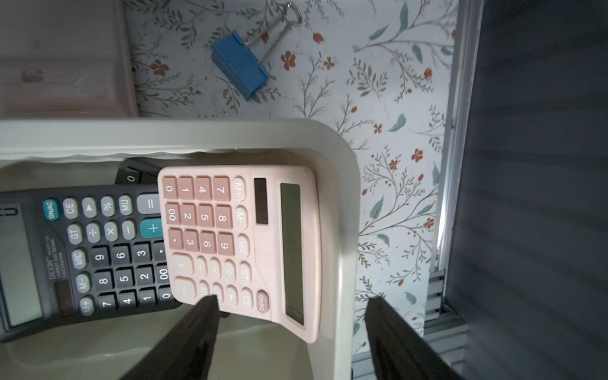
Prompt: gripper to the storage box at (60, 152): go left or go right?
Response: Confirmed: left.

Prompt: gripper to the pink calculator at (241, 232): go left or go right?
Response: Confirmed: left.

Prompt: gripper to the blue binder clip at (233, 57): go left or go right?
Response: Confirmed: left.

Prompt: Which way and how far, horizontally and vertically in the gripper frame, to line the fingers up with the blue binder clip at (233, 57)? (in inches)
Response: Shift 2.4 in left and 3.9 in up.

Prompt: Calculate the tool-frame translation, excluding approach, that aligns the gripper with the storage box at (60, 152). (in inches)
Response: Move 3.8 in left and 2.4 in up.

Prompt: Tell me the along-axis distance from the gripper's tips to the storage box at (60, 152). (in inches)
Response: Still 0.8 in.

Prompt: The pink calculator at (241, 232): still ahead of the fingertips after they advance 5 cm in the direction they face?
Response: Yes

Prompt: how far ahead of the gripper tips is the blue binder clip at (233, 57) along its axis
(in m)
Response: That'd be 0.171 m.

